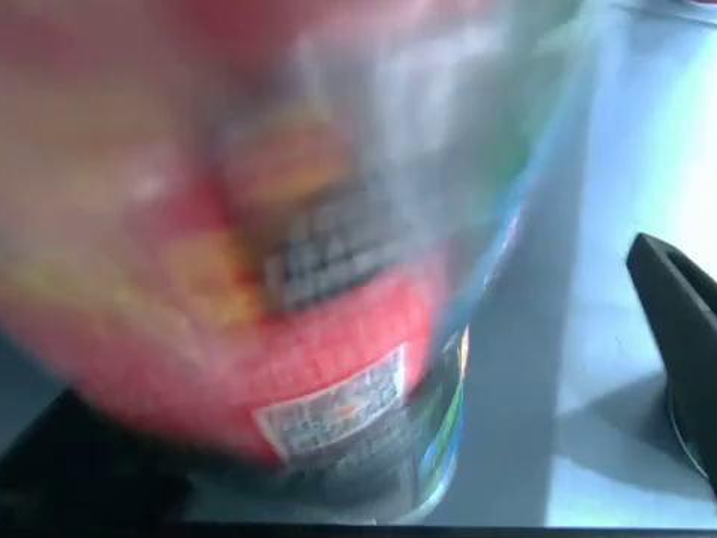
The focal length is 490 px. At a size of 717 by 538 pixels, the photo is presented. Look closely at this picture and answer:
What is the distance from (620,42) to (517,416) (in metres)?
0.296

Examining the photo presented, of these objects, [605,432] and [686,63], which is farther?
[686,63]

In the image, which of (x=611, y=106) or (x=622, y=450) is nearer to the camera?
(x=622, y=450)

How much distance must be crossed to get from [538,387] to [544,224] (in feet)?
0.295

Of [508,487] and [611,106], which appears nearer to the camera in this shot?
[508,487]

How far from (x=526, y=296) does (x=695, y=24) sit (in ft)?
0.987

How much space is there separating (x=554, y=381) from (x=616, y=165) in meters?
0.145

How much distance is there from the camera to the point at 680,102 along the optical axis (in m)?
0.304

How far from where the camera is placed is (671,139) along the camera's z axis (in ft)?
0.932

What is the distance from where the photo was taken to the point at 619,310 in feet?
0.717

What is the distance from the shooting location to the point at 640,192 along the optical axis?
260 millimetres

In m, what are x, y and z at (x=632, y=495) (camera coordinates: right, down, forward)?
(0.102, 0.084, 0.173)

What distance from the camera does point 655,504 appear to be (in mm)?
171

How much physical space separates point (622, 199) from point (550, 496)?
165 millimetres

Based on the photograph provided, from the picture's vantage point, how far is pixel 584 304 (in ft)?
0.722

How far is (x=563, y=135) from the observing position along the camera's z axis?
28.4cm

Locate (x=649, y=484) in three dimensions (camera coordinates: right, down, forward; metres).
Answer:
(0.110, 0.082, 0.175)

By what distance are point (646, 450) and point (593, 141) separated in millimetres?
180

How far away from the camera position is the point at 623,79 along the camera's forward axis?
31.7cm

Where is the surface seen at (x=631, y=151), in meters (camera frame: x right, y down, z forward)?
(0.161, -0.069, 0.278)

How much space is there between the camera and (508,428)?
0.618ft
